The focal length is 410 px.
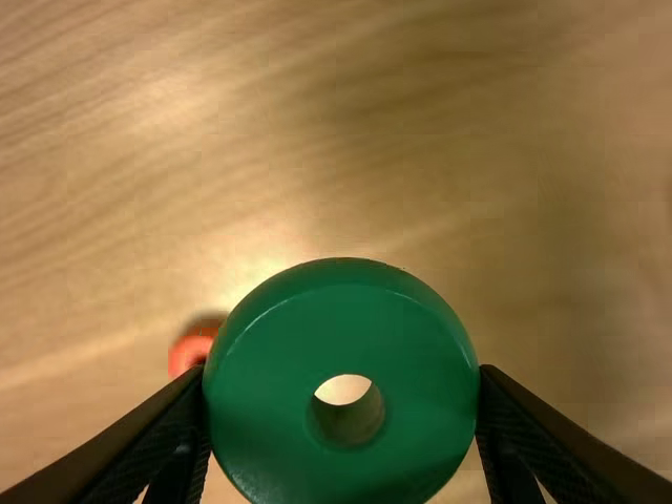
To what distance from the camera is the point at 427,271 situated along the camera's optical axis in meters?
0.230

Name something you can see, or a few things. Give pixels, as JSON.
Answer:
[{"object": "dark green ring", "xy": [257, 421]}]

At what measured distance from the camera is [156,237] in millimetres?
225

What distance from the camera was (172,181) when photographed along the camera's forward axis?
218mm

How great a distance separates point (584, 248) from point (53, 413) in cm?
32.7

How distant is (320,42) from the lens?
0.205 meters

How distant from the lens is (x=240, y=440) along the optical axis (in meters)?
0.076

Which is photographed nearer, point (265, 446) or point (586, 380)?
point (265, 446)

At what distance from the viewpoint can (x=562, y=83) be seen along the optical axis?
8.27 inches

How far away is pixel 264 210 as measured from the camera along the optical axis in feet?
0.729

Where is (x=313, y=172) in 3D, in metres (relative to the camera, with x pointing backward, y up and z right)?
(-0.218, 0.041, -0.014)

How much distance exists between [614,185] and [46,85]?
30.3cm

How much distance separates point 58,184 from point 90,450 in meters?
0.207

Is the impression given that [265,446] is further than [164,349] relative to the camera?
No

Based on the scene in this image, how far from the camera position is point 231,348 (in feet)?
0.244

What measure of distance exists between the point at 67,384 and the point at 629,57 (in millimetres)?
360

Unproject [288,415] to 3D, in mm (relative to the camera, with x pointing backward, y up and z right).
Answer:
(-76, -31, -10)
